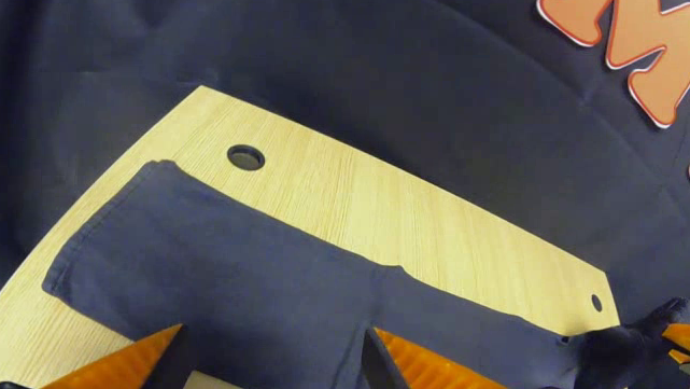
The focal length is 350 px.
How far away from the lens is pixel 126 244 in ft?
0.940

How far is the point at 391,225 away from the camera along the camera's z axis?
50.5cm

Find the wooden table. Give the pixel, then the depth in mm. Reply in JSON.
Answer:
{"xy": [434, 227], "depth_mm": 549}

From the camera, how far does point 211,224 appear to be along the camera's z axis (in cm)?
35.9

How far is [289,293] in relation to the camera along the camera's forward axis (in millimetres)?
340

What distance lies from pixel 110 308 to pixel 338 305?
9.13 inches

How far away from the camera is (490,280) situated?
511mm

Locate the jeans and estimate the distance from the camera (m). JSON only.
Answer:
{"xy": [240, 281], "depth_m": 0.325}

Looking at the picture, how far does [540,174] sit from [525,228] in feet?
0.559

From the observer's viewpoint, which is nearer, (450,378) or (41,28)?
(450,378)

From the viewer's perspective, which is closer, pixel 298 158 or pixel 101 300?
pixel 101 300

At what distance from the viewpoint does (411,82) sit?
542 millimetres

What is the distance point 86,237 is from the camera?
0.865ft

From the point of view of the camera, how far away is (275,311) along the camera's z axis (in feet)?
1.040

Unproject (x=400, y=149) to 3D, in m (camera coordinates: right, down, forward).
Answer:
(0.107, -0.095, 0.636)

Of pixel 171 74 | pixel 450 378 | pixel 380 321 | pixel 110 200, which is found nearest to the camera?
pixel 450 378

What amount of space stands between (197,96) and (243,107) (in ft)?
0.289

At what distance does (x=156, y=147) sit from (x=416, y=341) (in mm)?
437

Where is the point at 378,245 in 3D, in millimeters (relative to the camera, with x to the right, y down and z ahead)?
(46, 77, 460)
